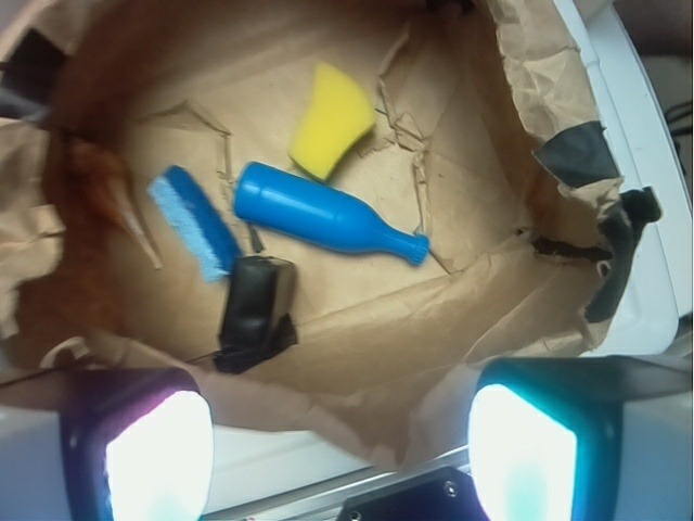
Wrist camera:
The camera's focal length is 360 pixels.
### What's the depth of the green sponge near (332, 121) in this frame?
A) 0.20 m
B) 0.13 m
A

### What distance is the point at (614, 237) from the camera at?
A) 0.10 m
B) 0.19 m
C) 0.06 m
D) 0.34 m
A

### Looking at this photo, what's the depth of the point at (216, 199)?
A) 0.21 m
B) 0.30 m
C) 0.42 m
A

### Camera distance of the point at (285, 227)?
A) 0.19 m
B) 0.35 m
A

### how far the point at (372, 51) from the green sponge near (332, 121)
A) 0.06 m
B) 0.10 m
A

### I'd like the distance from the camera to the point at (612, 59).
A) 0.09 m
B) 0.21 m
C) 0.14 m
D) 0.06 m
B

